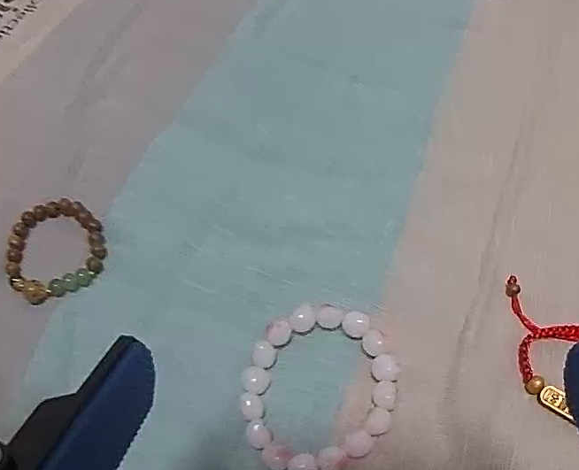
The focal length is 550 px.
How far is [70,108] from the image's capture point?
0.33m

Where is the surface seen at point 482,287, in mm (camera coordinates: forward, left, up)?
(244, -90, -25)

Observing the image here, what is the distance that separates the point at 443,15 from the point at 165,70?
20.0 cm

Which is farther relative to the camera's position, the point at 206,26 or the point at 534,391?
the point at 206,26

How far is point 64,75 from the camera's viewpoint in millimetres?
344

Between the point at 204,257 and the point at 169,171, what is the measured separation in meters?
0.06

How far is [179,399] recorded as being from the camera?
0.23 m

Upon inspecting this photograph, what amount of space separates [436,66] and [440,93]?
0.03 meters

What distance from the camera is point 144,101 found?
0.33 meters

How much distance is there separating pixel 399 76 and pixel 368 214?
109 millimetres

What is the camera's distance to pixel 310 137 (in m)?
0.30

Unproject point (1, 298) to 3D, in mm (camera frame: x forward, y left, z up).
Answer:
(257, 152, -35)

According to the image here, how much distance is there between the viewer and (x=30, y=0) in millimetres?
404

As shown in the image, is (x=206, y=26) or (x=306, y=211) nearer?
(x=306, y=211)

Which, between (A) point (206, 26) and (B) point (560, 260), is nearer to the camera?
(B) point (560, 260)

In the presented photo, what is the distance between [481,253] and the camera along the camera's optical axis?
0.837 ft

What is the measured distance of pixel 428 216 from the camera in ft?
0.88
